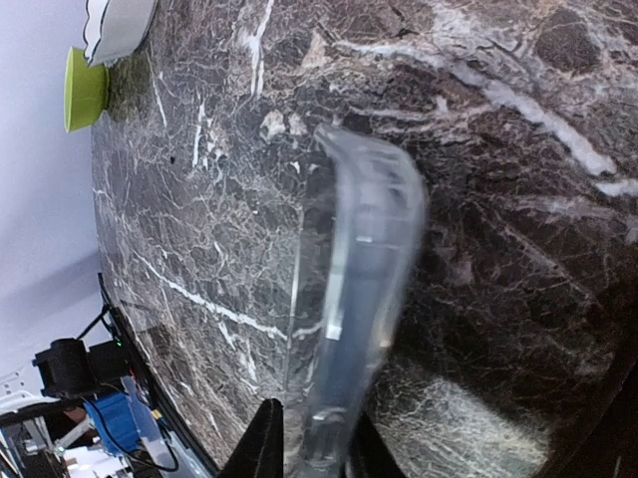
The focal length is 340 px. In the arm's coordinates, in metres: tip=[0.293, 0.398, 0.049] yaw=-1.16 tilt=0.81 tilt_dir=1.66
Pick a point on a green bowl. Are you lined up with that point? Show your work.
Green bowl: pixel (85, 84)
Spot straight below the gripper: (379, 366)
Gap right in the picture ≈ -0.359 m
Gap up in the picture ≈ 0.182 m
Picture right, in the arm's axes = (cos(yaw), sin(yaw)) = (cos(-1.16), sin(-1.16)) = (0.399, -0.917)
Picture up, in the arm's axes = (-sin(yaw), cos(yaw)) = (0.917, 0.399)
Move = gap right × picture right + gap up × picture up = -0.359 × (0.399, -0.917) + 0.182 × (0.917, 0.399) = (0.024, 0.402) m
Target = tip + move = (0.293, 0.398) + (0.024, 0.402) = (0.317, 0.800) m
Distance to move = √(0.024² + 0.402²) = 0.403 m
Lined up (within 0.02 m)? 0.403 ≥ 0.02, so no
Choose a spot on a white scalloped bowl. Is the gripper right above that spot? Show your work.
White scalloped bowl: pixel (118, 24)
Spot straight below the gripper: (379, 366)
Gap right in the picture ≈ -0.209 m
Gap up in the picture ≈ 0.191 m
Picture right, in the arm's axes = (cos(yaw), sin(yaw)) = (cos(-1.16), sin(-1.16)) = (0.399, -0.917)
Picture up, in the arm's axes = (-sin(yaw), cos(yaw)) = (0.917, 0.399)
Move = gap right × picture right + gap up × picture up = -0.209 × (0.399, -0.917) + 0.191 × (0.917, 0.399) = (0.092, 0.268) m
Target = tip + move = (0.293, 0.398) + (0.092, 0.268) = (0.385, 0.666) m
Distance to move = √(0.092² + 0.268²) = 0.283 m
Lined up (within 0.02 m)? 0.283 ≥ 0.02, so no
